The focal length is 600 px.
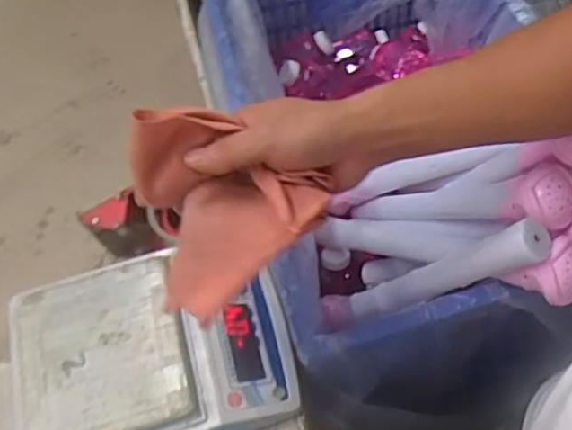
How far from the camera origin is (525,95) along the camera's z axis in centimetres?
38.2

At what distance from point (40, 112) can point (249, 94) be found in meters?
0.297

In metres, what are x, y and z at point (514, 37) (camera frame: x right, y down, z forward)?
(0.156, -0.122, 0.388)

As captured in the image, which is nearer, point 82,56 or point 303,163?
point 303,163

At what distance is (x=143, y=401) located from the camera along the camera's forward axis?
511mm

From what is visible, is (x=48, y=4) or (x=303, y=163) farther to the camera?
(x=48, y=4)

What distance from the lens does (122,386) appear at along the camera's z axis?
517 millimetres

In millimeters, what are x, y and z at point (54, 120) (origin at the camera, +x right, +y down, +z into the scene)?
(-271, -115, 783)

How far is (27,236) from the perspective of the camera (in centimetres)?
70.0

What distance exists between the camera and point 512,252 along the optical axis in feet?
1.429

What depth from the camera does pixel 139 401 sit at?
0.511 metres

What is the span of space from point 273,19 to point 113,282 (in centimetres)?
42.9

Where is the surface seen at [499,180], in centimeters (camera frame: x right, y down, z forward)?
(19.4, -3.1, 51.8)

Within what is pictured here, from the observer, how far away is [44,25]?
87.8 centimetres

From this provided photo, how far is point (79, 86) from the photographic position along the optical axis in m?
0.801

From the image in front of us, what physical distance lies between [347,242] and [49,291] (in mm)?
283

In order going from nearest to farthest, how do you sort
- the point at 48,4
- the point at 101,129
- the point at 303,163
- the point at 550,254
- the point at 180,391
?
the point at 303,163, the point at 550,254, the point at 180,391, the point at 101,129, the point at 48,4

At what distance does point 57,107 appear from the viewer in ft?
2.599

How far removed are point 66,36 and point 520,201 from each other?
65.9 cm

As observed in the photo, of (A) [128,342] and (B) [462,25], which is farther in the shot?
(B) [462,25]

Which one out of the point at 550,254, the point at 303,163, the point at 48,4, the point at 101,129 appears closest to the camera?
the point at 303,163

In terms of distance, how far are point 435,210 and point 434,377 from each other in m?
0.169

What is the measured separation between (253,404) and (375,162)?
24.6 centimetres
